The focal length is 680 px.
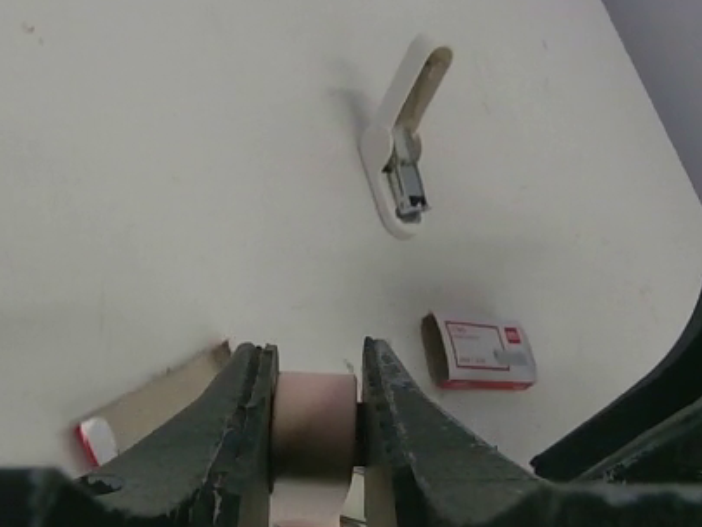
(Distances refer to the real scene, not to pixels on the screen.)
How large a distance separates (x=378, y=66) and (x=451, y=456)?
15.61 inches

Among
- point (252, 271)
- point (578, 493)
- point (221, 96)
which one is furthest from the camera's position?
point (221, 96)

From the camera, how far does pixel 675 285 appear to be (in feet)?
1.868

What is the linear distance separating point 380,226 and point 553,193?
0.626 ft

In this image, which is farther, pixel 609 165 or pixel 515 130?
pixel 609 165

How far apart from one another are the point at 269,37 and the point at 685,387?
284 millimetres

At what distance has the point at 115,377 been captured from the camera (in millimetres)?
257

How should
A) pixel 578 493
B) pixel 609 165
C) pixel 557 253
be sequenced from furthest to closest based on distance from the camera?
1. pixel 609 165
2. pixel 557 253
3. pixel 578 493

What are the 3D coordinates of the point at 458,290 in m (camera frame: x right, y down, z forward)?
(0.063, 0.016, 0.402)

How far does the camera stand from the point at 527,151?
0.517 meters

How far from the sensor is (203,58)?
1.172ft

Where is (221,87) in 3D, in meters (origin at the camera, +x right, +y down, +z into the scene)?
(-0.069, -0.092, 0.356)

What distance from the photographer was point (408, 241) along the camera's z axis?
39.4cm

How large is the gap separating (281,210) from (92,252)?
0.103 meters

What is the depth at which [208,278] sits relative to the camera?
30.2cm

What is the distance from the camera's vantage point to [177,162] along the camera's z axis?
31.9 centimetres

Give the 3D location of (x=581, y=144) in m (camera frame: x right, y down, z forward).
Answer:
(0.192, -0.099, 0.577)

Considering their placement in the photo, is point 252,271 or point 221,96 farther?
point 221,96

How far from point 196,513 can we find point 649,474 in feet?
0.655

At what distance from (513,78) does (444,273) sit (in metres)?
0.231

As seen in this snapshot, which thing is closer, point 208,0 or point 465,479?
point 465,479

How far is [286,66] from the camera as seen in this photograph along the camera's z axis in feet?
1.296

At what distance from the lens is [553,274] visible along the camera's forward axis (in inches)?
18.41
